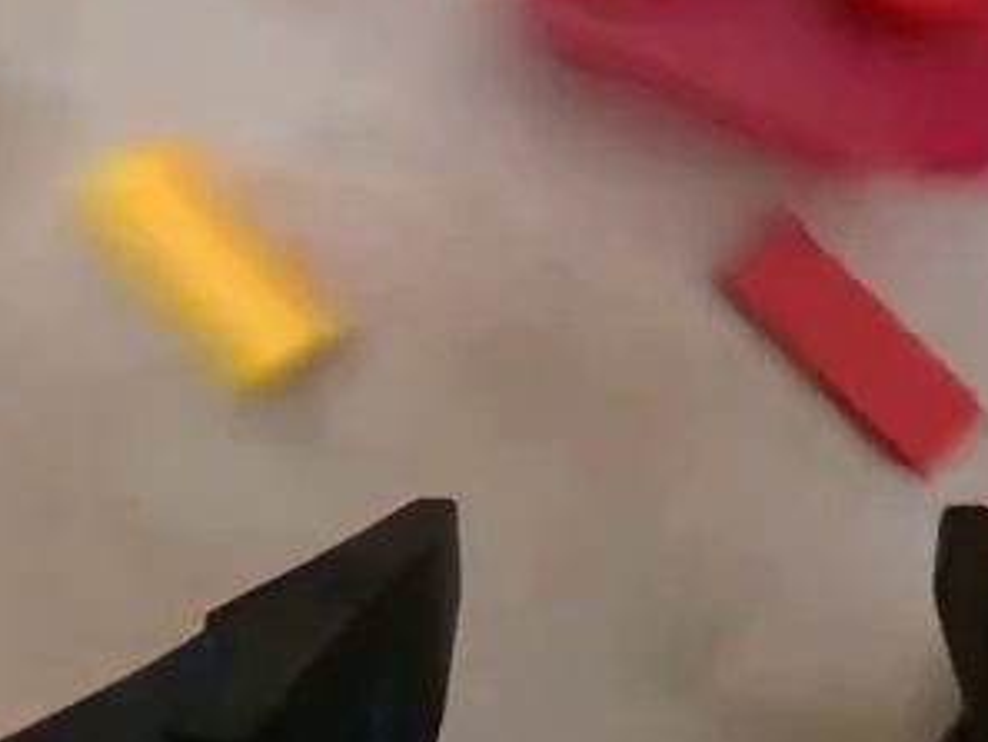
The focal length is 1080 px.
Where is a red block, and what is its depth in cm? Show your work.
Location: (793, 291)
Opposite edges: (752, 246), (952, 446)
Apparent size = √((952 − 752)² + (446 − 246)²) = 283 px
Real size ≈ 7.5 cm
Depth = focal length × real size ÷ apparent size = 1080 × 7.5 ÷ 283 = 28.6 cm
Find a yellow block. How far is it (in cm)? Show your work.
Location: (231, 291)
Opposite edges: (110, 160), (301, 368)
Apparent size = √((301 − 110)² + (368 − 160)²) = 282 px
Real size ≈ 6.3 cm
Depth = focal length × real size ÷ apparent size = 1080 × 6.3 ÷ 282 = 24.1 cm
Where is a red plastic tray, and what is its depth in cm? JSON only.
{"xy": [859, 94], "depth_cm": 26.5}
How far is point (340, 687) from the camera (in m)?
0.069
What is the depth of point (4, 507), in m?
0.269
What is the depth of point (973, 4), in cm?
26.0
